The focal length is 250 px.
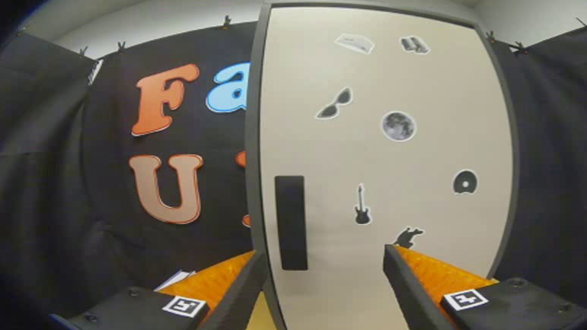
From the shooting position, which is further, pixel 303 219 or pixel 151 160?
pixel 151 160

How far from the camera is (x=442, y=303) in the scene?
0.07 m

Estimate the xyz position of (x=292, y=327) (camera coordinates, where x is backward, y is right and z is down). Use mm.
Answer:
(-313, -10, 292)

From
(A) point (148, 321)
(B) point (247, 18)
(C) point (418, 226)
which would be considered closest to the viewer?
(A) point (148, 321)

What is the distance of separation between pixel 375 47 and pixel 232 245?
0.76 metres

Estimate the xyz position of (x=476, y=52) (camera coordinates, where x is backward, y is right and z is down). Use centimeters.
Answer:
(-29.5, 30.1, -22.3)

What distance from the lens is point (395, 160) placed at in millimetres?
292

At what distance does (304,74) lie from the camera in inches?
12.11

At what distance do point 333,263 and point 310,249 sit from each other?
40 millimetres

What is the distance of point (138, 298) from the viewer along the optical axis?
0.236 feet

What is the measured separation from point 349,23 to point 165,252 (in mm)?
973

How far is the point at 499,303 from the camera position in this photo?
0.05m

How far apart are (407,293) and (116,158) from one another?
106.5 cm

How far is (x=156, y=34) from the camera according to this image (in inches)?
62.25

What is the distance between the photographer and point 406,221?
28.9cm

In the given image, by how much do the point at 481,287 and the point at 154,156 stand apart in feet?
3.06

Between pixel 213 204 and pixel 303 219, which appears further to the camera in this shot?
pixel 213 204

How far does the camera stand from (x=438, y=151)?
0.946ft

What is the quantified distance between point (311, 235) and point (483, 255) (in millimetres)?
281

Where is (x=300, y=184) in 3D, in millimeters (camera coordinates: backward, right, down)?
(-291, 8, 26)

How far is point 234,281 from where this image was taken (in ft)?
0.36

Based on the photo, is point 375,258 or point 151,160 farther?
point 151,160

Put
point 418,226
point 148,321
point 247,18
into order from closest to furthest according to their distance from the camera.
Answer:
point 148,321 → point 418,226 → point 247,18
